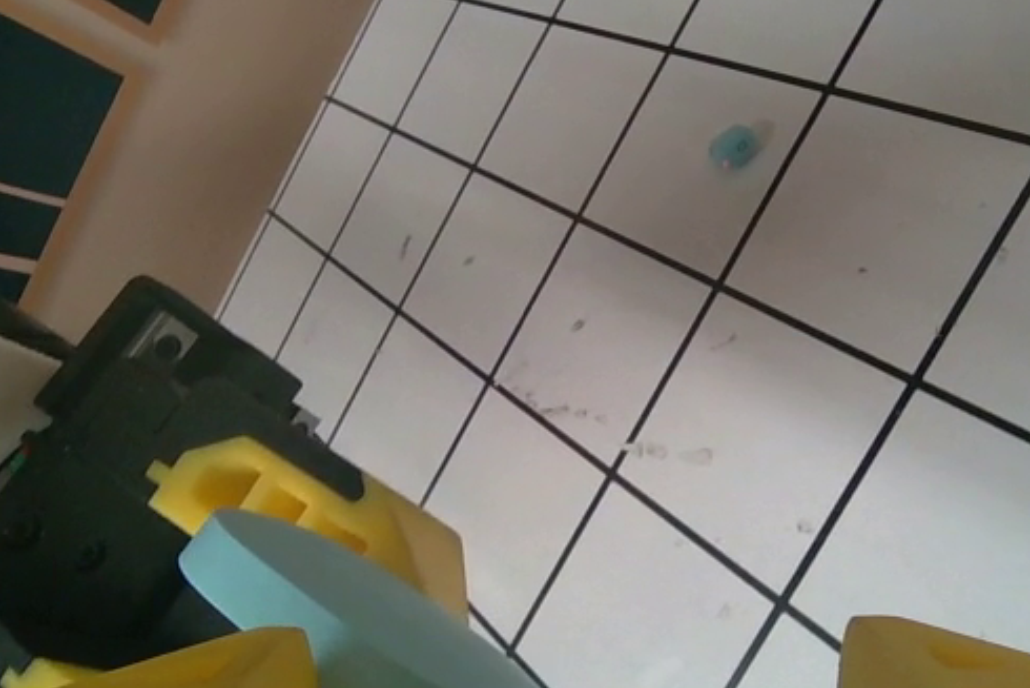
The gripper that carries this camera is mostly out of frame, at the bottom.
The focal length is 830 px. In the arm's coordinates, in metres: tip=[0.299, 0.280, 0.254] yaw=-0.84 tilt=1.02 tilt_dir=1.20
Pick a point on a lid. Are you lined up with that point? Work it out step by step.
Lid: pixel (400, 663)
Where the gripper would land if lowered straight down: (1014, 684)
Gap right in the image ≈ -0.016 m
Gap up in the image ≈ 0.000 m
Image right, in the arm's axes = (cos(yaw), sin(yaw)) = (cos(-0.84), sin(-0.84)) = (0.667, -0.745)
Image up, in the arm's axes = (-sin(yaw), cos(yaw)) = (0.745, 0.667)
Move = gap right × image right + gap up × image up = -0.016 × (0.667, -0.745) + 0.000 × (0.745, 0.667) = (-0.011, 0.012) m
Goal = tip + move = (0.299, 0.280) + (-0.011, 0.012) = (0.288, 0.292) m
Length of the move = √((-0.011)² + 0.012²) = 0.016 m
Lined up (within 0.02 m)? 0.016 < 0.02, so yes
